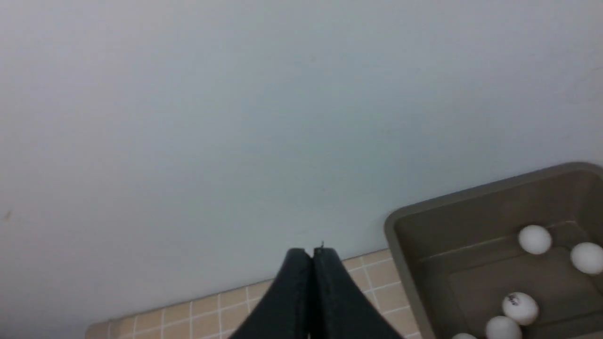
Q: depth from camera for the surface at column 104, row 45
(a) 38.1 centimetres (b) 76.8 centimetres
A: a
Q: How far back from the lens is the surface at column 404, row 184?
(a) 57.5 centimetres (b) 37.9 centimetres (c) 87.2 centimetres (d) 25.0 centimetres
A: a
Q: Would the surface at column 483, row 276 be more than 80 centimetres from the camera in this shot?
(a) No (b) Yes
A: a
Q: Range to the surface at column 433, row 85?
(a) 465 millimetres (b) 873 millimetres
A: a
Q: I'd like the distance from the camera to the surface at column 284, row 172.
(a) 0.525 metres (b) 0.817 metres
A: a
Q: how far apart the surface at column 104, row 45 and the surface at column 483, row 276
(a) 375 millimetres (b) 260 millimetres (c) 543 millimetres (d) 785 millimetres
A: c
